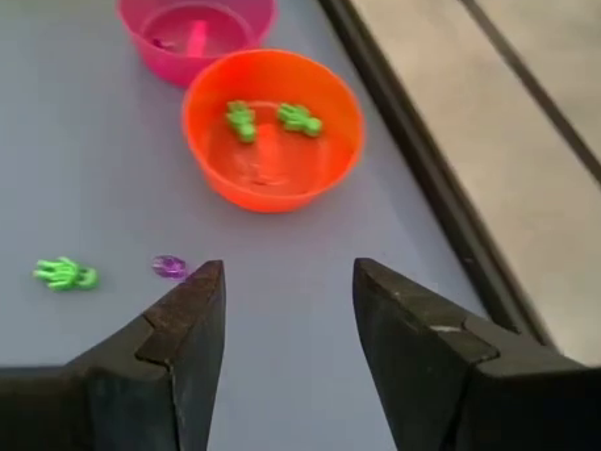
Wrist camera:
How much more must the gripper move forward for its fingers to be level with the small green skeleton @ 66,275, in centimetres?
13.1 centimetres
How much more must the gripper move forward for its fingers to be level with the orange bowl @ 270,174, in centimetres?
20.3 centimetres
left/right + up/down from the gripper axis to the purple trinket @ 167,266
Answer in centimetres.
Left 6.2 centimetres, down 7.3 centimetres
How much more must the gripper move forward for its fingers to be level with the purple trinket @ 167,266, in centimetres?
14.8 centimetres
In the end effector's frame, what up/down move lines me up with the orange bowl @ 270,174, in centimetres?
Down 2.8 centimetres
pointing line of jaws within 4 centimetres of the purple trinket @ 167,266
No
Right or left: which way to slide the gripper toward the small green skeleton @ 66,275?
Left
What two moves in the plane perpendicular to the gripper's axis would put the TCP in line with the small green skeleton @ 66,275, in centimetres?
Left 12.0 centimetres, down 7.1 centimetres
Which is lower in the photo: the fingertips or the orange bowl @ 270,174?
The fingertips
